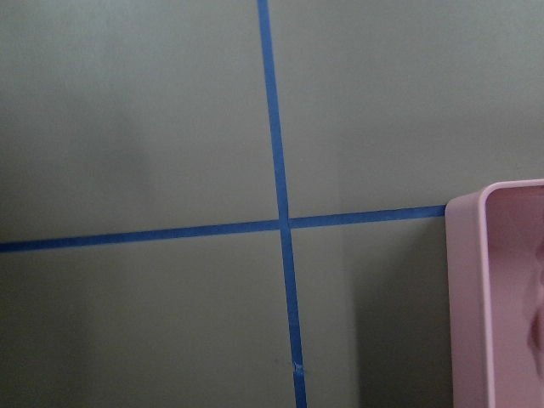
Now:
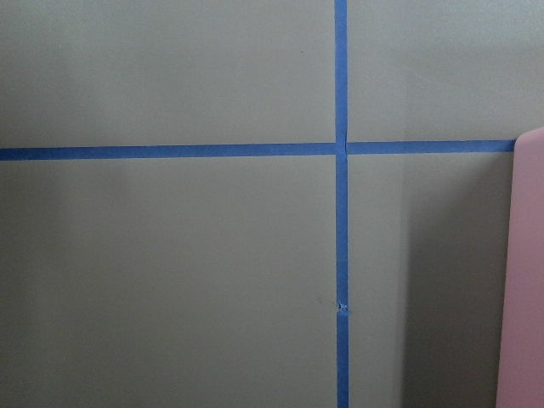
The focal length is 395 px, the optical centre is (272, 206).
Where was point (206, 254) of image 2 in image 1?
[175, 323]
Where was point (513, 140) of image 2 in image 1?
[444, 205]
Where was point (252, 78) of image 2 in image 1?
[203, 169]
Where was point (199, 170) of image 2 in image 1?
[164, 250]
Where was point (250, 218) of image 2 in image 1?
[210, 289]
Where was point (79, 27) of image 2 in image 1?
[63, 140]
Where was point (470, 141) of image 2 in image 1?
[401, 209]
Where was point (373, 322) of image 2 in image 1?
[328, 380]
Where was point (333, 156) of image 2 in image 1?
[278, 231]
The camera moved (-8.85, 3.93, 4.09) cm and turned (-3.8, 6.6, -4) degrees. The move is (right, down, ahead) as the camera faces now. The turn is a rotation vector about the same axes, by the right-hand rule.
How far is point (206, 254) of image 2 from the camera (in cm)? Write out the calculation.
In image 1: (175, 323)
Lens distortion: small
With the camera's turn undone = (175, 323) rotated by (3.8, -6.6, 4) degrees = (120, 290)
Shift in x = 120 - 206 = -86 px
Pixels from centre = 120 - 272 = -152 px
Depth = (focal length · move right - pixels from centre · move ahead) / shift = (395 · (-8.85) - (-152) · 4.09) / (-86) = (-3495.75 - (-621.68)) / (-86) = -2874.07 / (-86) = 33.4 cm
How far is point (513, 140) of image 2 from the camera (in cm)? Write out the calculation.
In image 1: (444, 205)
Lens distortion: small
With the camera's turn undone = (444, 205) rotated by (3.8, -6.6, 4) degrees = (393, 189)
Shift in x = 393 - 513 = -120 px
Pixels from centre = 393 - 272 = 121 px
Depth = (focal length · move right - pixels from centre · move ahead) / shift = (395 · (-8.85) - 121 · 4.09) / (-120) = (-3495.75 - 494.89) / (-120) = -3990.64 / (-120) = 33.3 cm
